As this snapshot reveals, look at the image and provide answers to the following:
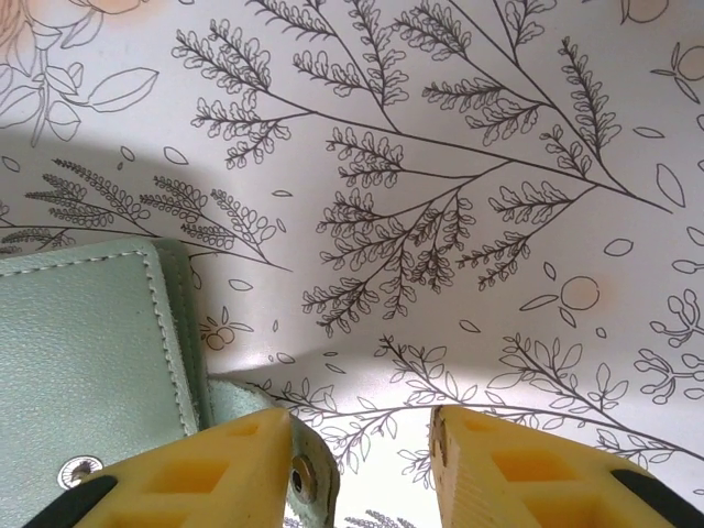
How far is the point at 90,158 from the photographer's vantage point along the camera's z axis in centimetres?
11.2

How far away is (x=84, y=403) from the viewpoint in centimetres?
10.9

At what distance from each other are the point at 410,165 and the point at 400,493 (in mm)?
93

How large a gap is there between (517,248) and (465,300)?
18 millimetres

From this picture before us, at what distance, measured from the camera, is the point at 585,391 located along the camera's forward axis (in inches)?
4.34

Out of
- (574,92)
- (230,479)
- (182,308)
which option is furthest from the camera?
(182,308)

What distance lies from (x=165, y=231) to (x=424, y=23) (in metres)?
0.082

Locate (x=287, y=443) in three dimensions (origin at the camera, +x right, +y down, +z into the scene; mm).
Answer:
(-15, 39, 92)

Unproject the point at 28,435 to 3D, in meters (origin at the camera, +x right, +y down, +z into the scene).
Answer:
(-0.087, 0.046, 0.113)

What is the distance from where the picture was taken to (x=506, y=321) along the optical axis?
109 millimetres

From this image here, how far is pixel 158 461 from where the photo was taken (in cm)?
6.8

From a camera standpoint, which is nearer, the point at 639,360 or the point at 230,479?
the point at 230,479

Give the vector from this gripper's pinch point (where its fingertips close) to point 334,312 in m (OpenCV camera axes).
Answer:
(-0.007, -0.023, 0.020)

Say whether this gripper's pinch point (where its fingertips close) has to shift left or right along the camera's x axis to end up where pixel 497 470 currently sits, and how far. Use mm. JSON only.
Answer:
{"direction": "right", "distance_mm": 20}

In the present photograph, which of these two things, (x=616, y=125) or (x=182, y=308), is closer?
(x=616, y=125)

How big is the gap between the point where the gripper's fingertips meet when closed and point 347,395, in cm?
2.6

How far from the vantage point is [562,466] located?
66 mm

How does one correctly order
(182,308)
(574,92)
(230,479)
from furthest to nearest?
(182,308) → (574,92) → (230,479)

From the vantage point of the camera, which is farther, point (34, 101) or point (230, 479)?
point (34, 101)

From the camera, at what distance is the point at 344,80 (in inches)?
3.94

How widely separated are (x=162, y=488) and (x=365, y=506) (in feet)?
0.258

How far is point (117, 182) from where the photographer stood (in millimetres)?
113

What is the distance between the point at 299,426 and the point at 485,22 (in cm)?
10.9

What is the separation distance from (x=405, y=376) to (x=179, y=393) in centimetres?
6.1

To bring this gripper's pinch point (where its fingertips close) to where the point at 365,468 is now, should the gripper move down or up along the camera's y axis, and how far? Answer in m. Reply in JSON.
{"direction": "down", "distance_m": 0.023}

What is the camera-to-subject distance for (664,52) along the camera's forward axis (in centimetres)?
9.1

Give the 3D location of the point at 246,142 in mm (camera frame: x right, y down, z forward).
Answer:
(-27, -30, 106)
